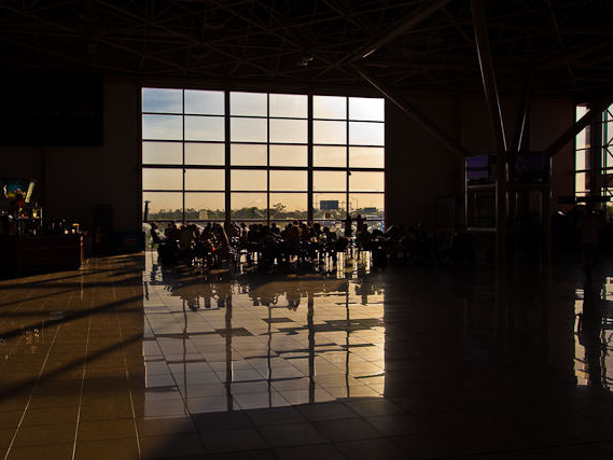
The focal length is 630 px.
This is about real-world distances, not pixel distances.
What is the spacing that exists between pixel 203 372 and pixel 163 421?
125cm

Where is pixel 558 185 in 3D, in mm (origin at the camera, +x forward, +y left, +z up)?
(28457, -11390, 1996)

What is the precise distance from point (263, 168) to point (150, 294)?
50.2ft

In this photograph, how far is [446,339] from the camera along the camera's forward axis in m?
6.56

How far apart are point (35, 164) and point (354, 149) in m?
12.5

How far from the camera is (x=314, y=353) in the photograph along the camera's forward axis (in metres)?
5.85

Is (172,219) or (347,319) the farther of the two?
(172,219)

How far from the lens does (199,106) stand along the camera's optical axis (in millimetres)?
24720

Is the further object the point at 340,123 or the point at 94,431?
the point at 340,123

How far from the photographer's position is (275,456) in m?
3.36

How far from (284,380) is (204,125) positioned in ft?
68.4

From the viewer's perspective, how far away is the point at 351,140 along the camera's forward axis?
2624cm

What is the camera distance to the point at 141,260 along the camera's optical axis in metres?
19.1

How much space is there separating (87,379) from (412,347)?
3024mm

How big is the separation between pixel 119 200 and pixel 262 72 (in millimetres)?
7452

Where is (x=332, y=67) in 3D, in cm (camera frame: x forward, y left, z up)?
(2259, -93, 586)

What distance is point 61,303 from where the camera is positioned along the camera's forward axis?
9.40 m

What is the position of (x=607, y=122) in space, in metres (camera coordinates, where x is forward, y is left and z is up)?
(26.63, -12.70, 4.55)

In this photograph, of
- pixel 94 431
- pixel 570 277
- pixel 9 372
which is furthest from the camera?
pixel 570 277

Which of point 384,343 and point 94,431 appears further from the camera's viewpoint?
point 384,343

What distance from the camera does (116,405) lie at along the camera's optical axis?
4.24m

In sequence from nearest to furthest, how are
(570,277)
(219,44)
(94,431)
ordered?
(94,431), (570,277), (219,44)

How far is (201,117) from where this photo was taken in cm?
2466
